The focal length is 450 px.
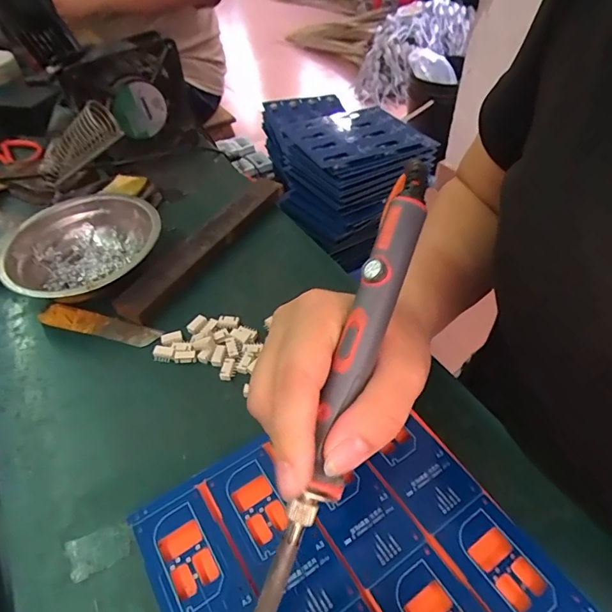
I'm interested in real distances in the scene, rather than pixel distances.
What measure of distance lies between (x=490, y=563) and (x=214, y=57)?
4.266 ft

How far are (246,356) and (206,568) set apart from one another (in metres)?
0.142

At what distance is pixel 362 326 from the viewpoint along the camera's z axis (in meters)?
0.190

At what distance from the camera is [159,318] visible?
350 millimetres

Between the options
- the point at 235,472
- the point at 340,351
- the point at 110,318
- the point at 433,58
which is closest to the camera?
the point at 340,351

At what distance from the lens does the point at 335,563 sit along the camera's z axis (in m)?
0.212

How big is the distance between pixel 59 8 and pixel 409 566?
114.9 centimetres

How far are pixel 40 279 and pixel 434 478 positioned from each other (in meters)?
0.349

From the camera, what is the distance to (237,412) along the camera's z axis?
29.6 cm

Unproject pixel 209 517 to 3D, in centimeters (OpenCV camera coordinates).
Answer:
(-4.9, 10.8, 22.9)

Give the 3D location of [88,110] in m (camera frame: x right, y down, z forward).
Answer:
(-0.193, -0.174, 0.396)

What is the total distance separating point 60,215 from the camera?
0.408m

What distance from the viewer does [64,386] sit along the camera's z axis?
0.319 m

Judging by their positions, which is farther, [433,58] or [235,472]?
[433,58]

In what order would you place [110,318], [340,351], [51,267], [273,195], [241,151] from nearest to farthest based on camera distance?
[340,351], [110,318], [51,267], [273,195], [241,151]

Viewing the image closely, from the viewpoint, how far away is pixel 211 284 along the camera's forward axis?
37.7cm

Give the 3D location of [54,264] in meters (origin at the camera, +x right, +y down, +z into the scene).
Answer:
(-0.225, -0.037, 0.400)

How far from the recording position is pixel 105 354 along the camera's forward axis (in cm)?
33.7

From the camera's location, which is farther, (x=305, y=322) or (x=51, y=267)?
(x=51, y=267)

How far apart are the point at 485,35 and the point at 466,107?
214mm

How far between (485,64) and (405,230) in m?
1.603

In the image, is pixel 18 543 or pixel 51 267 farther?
pixel 51 267

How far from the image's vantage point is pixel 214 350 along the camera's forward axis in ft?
1.075
